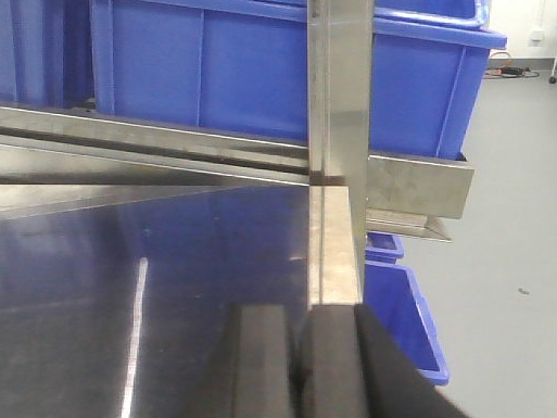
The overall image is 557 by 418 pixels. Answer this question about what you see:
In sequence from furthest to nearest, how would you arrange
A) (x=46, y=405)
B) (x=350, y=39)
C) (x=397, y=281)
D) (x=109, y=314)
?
(x=397, y=281) → (x=350, y=39) → (x=109, y=314) → (x=46, y=405)

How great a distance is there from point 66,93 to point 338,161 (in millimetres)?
342

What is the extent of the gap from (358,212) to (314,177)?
65 millimetres

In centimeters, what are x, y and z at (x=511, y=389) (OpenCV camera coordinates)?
(55.6, 42.9, 127.9)

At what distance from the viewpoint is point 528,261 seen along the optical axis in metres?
1.793

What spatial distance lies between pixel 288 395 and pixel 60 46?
63.4 centimetres

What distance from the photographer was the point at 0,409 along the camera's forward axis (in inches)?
11.67

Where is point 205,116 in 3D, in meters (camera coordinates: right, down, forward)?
(-0.086, -0.110, 0.639)

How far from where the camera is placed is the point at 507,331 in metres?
1.468

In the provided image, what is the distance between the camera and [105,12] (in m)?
0.596

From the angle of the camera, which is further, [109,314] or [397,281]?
[397,281]

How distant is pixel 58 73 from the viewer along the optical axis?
0.640 meters

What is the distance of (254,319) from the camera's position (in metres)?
0.106

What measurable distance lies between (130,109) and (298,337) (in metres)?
0.580

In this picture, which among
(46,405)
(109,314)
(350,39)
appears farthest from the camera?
(350,39)

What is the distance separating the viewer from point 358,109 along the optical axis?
560mm

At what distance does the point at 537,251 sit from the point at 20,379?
1.857m

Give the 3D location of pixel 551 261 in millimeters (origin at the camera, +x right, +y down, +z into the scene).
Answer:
(915, 175, 1786)

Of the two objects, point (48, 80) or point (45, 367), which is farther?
point (48, 80)

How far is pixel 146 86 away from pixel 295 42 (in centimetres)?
18.1

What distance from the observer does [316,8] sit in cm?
52.5

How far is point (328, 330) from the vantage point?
10.3 centimetres
